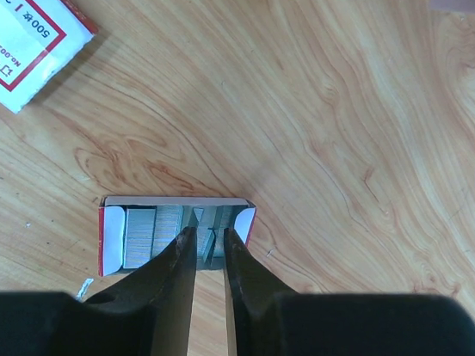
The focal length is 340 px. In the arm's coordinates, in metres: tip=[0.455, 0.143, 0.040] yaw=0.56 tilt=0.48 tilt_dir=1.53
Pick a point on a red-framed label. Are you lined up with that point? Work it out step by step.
Red-framed label: pixel (13, 2)
Going straight down, the gripper lands at: (203, 222)
Offset right in the image ≈ -0.058 m
Offset up in the image ≈ 0.090 m
Image right, in the arm's axes = (cos(yaw), sin(yaw)) = (cos(0.56), sin(0.56)) = (0.847, 0.531)
Image up, in the arm's axes = (-sin(yaw), cos(yaw)) = (-0.531, 0.847)
Move = offset right × image right + offset up × image up = -0.058 × (0.847, 0.531) + 0.090 × (-0.531, 0.847) = (-0.097, 0.045) m
Target = tip + move = (0.455, 0.143) + (-0.097, 0.045) = (0.358, 0.188) m
Length of the move = √((-0.097)² + 0.045²) = 0.107 m
Lined up (within 0.02 m)? 0.107 ≥ 0.02, so no
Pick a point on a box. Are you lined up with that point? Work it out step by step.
Box: pixel (15, 34)
Going straight down, the gripper lands at: (203, 222)
Offset right in the image ≈ -0.059 m
Offset up in the image ≈ 0.082 m
Image right, in the arm's axes = (cos(yaw), sin(yaw)) = (cos(0.56), sin(0.56)) = (0.847, 0.531)
Image up, in the arm's axes = (-sin(yaw), cos(yaw)) = (-0.531, 0.847)
Move = offset right × image right + offset up × image up = -0.059 × (0.847, 0.531) + 0.082 × (-0.531, 0.847) = (-0.094, 0.038) m
Target = tip + move = (0.455, 0.143) + (-0.094, 0.038) = (0.361, 0.181) m
Length of the move = √((-0.094)² + 0.038²) = 0.101 m
Lined up (within 0.02 m)? 0.101 ≥ 0.02, so no
